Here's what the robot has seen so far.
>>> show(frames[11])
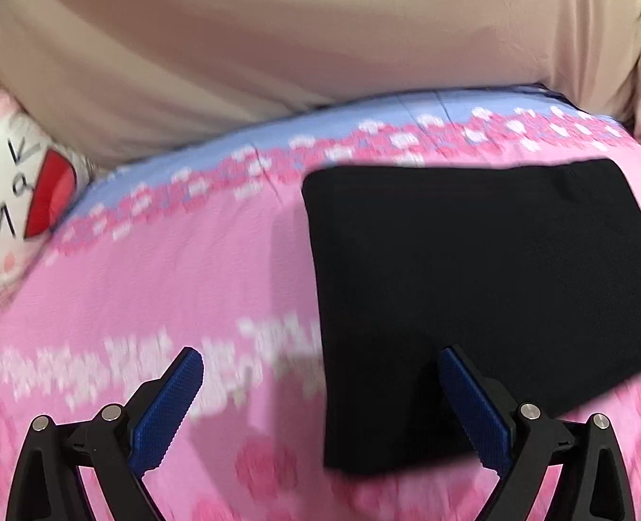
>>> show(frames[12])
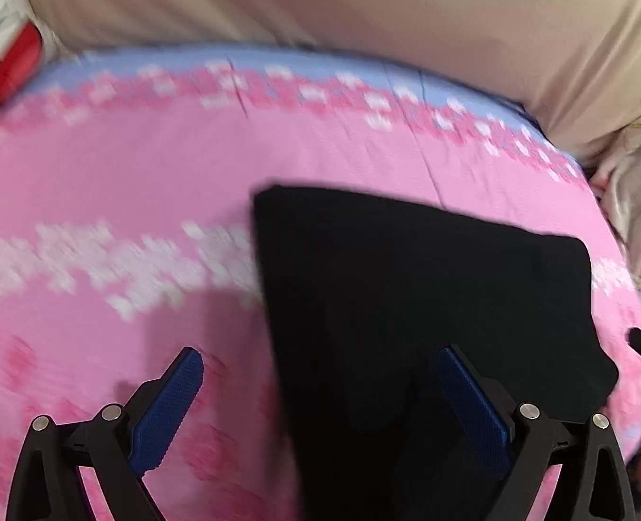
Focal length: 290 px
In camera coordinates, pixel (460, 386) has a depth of 3.5 inches.
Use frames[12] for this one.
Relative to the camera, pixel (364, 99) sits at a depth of 13.9 inches.
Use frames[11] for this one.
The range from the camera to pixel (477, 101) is 15.6 inches.
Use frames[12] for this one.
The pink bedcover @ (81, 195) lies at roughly 7.5 inches from the camera.
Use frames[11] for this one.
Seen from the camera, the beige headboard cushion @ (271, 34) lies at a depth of 11.4 inches.
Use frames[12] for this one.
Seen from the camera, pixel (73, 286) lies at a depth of 6.0 inches.
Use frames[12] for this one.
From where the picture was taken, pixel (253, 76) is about 13.1 inches away.
